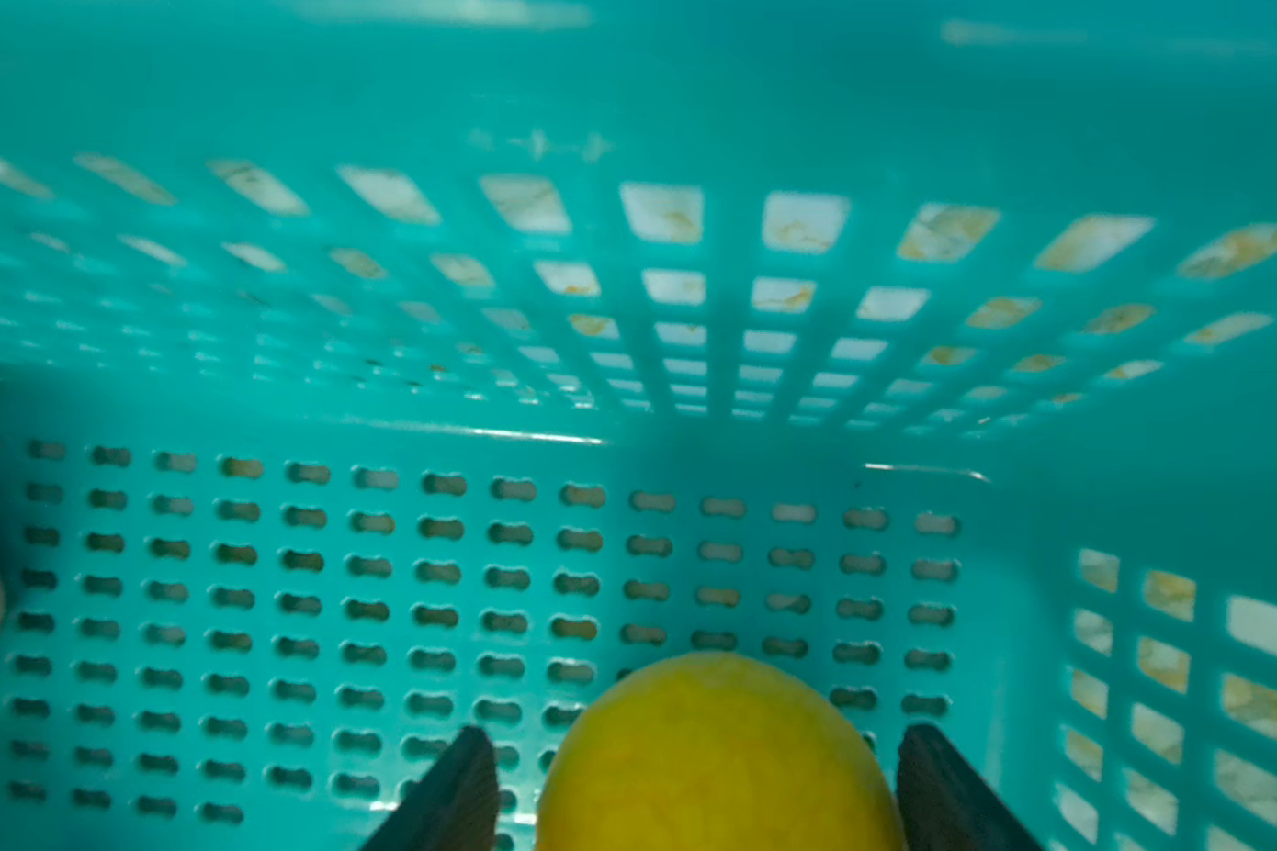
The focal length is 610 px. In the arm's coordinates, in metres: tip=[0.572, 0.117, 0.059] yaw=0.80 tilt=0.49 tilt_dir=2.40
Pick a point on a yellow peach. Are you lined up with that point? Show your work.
Yellow peach: at (717, 816)
Going straight down, the gripper lands at: (684, 763)
Error right in the image ≈ 0.004 m
Error up in the image ≈ 0.004 m
Image right, in the arm's axes = (cos(yaw), sin(yaw)) = (cos(0.80), sin(0.80)) = (0.697, 0.717)
Image up, in the arm's axes = (-sin(yaw), cos(yaw)) = (-0.717, 0.697)
Move = error right · image right + error up · image up = 0.004 · (0.697, 0.717) + 0.004 · (-0.717, 0.697) = (0.000, 0.006) m
Goal = tip + move = (0.572, 0.117) + (0.000, 0.006) = (0.572, 0.123) m
Distance to move = √(0.000² + 0.006²) = 0.006 m
Lined up (within 0.02 m)? 0.006 < 0.02, so yes
